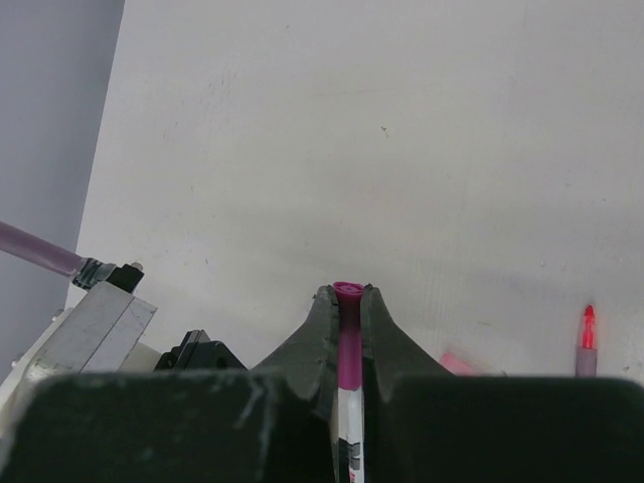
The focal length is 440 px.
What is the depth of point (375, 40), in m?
0.38
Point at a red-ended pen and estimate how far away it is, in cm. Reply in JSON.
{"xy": [586, 351], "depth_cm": 25.7}
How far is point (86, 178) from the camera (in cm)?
70.7
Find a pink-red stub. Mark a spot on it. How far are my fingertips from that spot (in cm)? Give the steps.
Where the fingertips would meet: at (353, 297), depth ≈ 14.9 cm
Pink-red stub: at (589, 321), depth ≈ 25.9 cm
Forward = object depth − fingertip depth = 25.9 − 14.9 = 11.0 cm
Right of the fingertips ≈ 14.0 cm
Down from the fingertips ≈ 2.8 cm
Distance = √(forward² + right² + down²) = √(11.0² + 14.0² + 2.8²) = 18.0 cm
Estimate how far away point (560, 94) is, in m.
0.29
